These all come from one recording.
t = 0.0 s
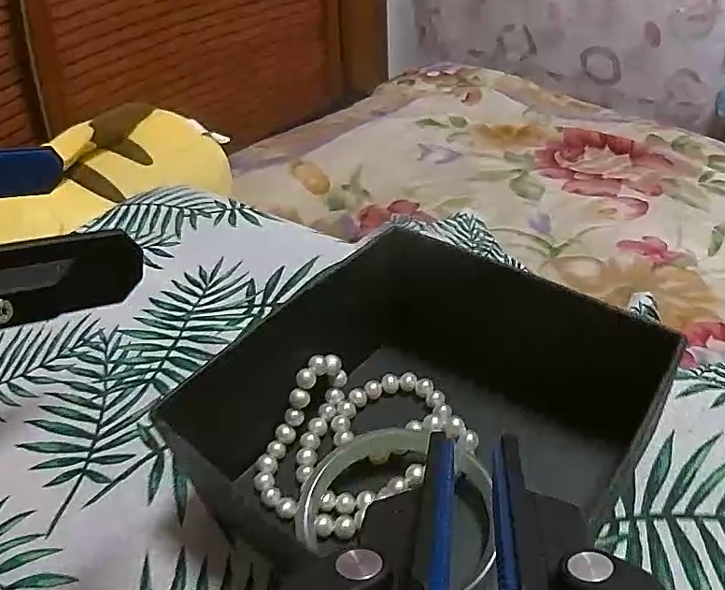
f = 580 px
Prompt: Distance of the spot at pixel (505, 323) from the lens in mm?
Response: 218

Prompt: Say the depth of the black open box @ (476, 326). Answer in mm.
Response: 229

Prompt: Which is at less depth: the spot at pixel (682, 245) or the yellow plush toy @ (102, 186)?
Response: yellow plush toy @ (102, 186)

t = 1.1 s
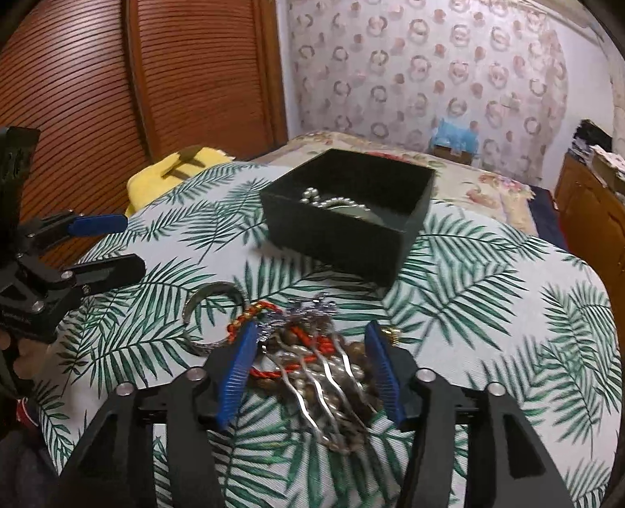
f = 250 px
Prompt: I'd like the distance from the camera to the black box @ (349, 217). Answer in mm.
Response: 171

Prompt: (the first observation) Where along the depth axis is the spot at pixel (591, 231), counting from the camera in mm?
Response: 831

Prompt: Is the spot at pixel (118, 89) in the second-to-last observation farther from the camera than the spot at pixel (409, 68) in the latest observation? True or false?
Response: false

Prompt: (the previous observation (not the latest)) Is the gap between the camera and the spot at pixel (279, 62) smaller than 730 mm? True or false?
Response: false

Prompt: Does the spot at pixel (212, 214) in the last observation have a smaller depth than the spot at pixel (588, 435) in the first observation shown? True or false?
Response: false

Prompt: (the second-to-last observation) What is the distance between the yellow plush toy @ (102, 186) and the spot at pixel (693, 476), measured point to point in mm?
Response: 673

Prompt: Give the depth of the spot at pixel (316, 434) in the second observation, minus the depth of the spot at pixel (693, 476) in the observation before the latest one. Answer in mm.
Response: -73

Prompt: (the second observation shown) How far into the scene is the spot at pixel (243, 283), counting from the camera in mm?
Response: 209

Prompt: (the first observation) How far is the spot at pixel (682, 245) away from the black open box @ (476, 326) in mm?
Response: 722

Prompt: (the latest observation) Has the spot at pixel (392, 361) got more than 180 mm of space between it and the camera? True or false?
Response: false

